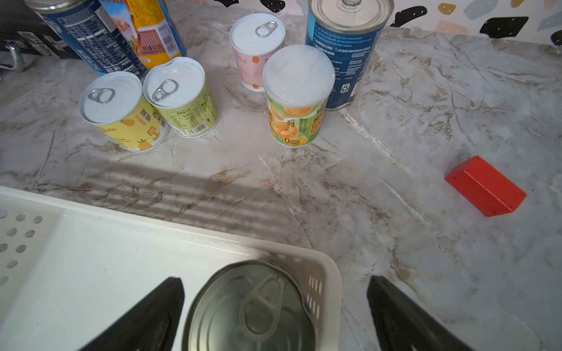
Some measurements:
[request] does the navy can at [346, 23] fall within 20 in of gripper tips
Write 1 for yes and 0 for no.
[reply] 1
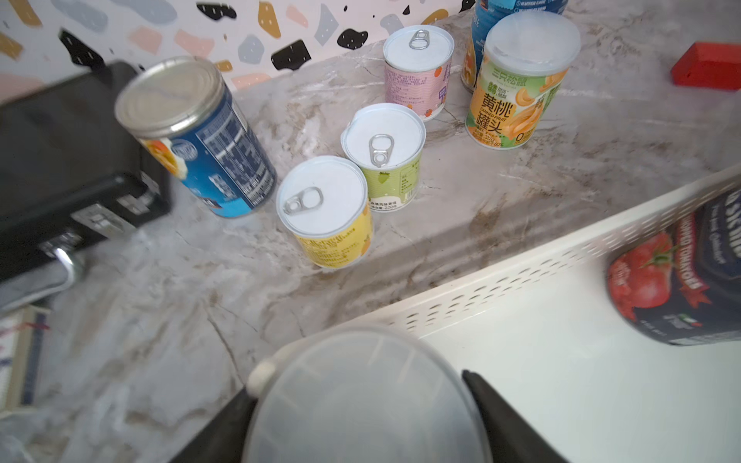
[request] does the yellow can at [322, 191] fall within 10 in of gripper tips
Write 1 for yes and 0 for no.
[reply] 1
